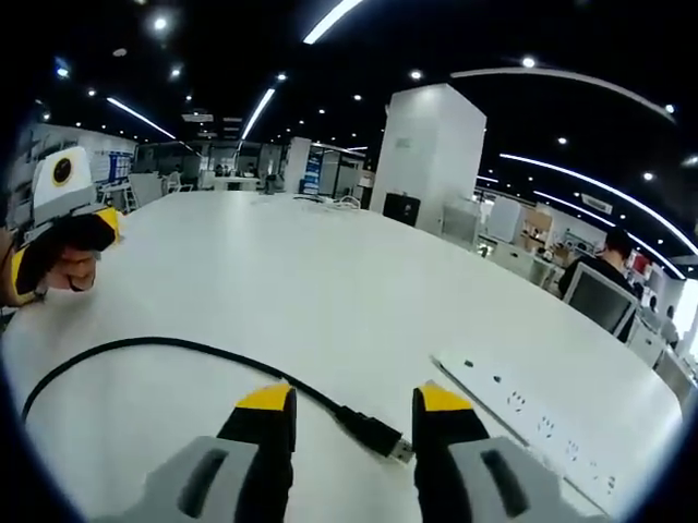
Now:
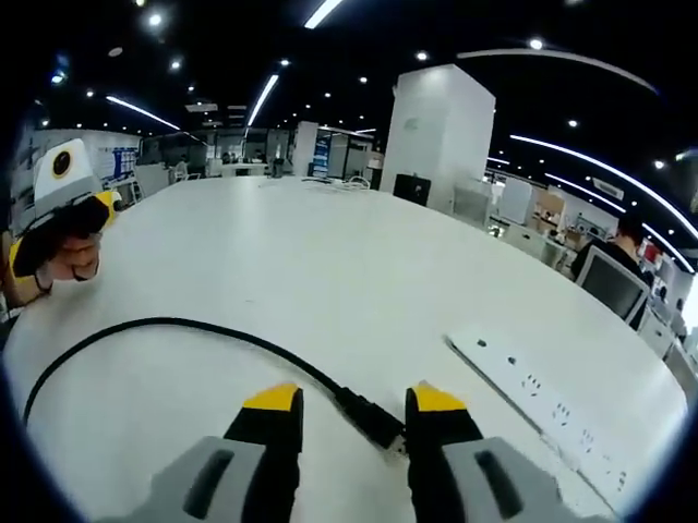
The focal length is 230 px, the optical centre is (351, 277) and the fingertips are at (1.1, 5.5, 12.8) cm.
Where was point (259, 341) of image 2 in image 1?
[252, 363]
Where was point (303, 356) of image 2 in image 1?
[299, 376]
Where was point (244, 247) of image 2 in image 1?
[239, 266]
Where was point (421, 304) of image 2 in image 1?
[410, 325]
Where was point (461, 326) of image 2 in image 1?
[449, 346]
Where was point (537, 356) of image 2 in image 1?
[523, 371]
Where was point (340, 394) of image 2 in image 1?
[339, 412]
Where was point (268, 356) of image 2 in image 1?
[263, 374]
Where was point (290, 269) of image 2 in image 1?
[284, 290]
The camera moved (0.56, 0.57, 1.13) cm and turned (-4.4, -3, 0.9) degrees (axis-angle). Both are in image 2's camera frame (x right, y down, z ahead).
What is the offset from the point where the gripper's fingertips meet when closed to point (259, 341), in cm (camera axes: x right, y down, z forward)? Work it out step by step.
Same point in image 1: (252, 363)
Lens distortion: too large to triangulate
Depth ~ 14.8 cm
Right of the camera ~ -6.5 cm
Down from the camera ~ 4.5 cm
From the fingertips = (right, down, depth) - fingertips = (-6.5, 4.5, 14.8) - (1.1, 5.5, 12.8) = (-7.6, -1.0, 2.0) cm
If I closed now, would that point be between the fingertips? no
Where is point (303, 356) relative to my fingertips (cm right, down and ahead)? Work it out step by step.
Same point in image 1: (299, 376)
Lens distortion: too large to triangulate
Depth ~ 15.0 cm
Right of the camera ~ -3.3 cm
Down from the camera ~ 5.5 cm
From the fingertips = (right, down, depth) - fingertips = (-3.3, 5.5, 15.0) - (1.1, 5.5, 12.8) = (-4.4, 0.0, 2.2) cm
If I closed now, would that point be between the fingertips? no
